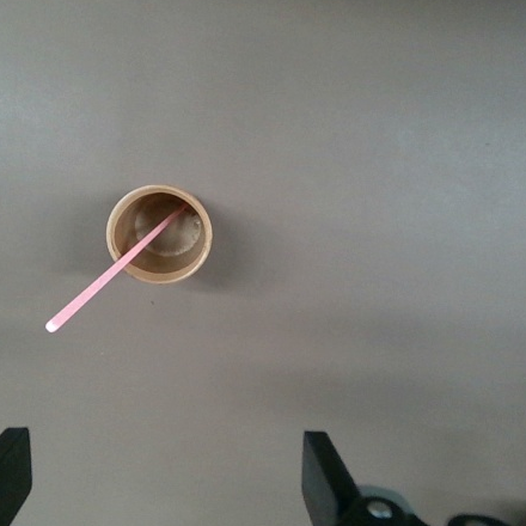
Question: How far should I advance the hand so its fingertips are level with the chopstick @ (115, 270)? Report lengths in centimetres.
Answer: 17.5

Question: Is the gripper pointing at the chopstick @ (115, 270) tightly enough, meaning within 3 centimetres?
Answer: no

